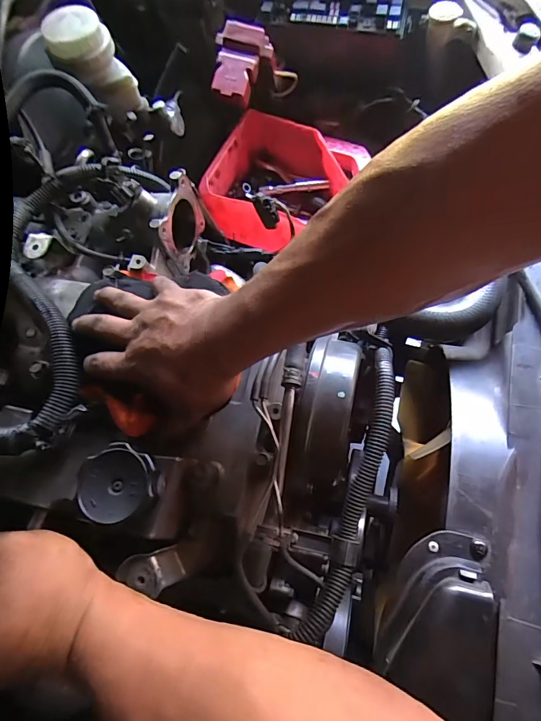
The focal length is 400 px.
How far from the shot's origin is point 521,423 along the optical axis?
1.205 feet

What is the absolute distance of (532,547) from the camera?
0.323 m

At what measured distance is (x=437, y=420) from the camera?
0.573 m

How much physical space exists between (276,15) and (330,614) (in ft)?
2.594

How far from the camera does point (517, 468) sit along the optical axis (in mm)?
353

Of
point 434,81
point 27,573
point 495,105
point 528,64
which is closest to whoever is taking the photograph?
point 495,105

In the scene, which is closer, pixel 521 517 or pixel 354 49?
pixel 521 517

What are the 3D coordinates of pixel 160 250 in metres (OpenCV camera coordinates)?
(-0.119, -0.118, 0.442)

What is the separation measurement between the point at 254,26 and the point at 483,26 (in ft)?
1.106

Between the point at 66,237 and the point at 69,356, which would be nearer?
the point at 69,356

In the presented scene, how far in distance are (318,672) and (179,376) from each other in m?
0.216

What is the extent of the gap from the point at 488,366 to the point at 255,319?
308mm

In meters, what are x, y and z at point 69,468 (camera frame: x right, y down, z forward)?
(-0.174, 0.095, 0.346)

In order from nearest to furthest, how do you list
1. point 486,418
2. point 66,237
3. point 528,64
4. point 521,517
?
point 521,517 < point 486,418 < point 66,237 < point 528,64

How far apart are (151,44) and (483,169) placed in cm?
66.2

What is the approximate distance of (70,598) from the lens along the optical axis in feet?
0.711

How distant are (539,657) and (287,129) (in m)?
0.739

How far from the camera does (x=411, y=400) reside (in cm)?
58.1

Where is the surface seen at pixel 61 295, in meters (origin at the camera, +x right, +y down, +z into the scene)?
(-0.211, -0.065, 0.412)

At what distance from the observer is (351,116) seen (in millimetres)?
672

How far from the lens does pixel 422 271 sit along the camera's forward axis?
0.229 metres

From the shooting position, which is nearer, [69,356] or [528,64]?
[69,356]

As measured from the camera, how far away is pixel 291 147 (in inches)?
27.61
